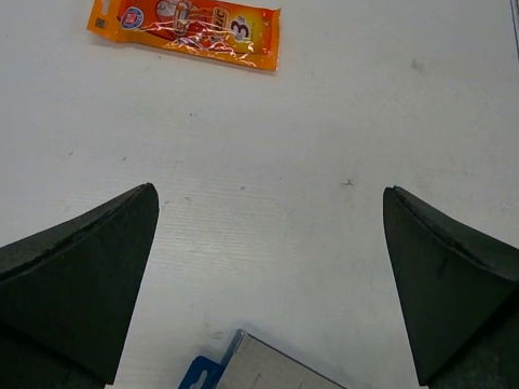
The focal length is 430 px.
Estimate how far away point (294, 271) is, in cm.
39.0
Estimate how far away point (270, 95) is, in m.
0.44
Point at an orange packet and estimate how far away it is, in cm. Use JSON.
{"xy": [138, 12], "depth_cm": 41.4}
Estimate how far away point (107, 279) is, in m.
0.11
